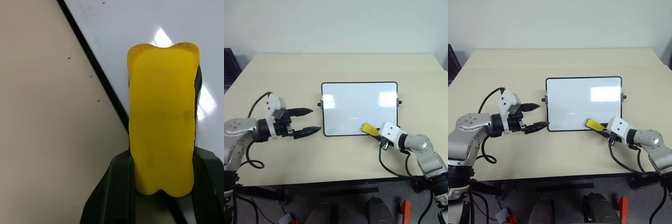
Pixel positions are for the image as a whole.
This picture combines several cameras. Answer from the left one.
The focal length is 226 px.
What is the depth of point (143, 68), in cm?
9.1
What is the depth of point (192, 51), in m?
0.093
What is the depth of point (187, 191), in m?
0.085
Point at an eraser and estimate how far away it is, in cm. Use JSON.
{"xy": [162, 131], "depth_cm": 8.6}
